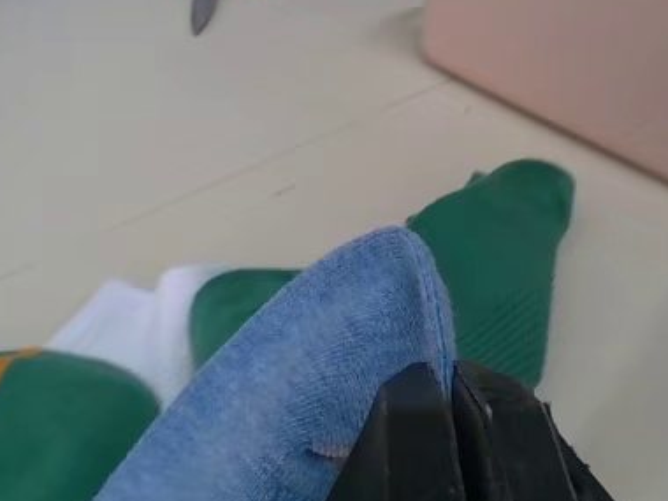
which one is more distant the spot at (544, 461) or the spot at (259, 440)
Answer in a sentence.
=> Of the spot at (544, 461) and the spot at (259, 440), the one sitting further away is the spot at (259, 440).
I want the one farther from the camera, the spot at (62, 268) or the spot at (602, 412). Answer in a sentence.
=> Measured from the camera, the farther of the spot at (62, 268) and the spot at (602, 412) is the spot at (62, 268).
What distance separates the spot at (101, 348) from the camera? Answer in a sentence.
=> Seen from the camera, the spot at (101, 348) lies at a depth of 0.211 meters.
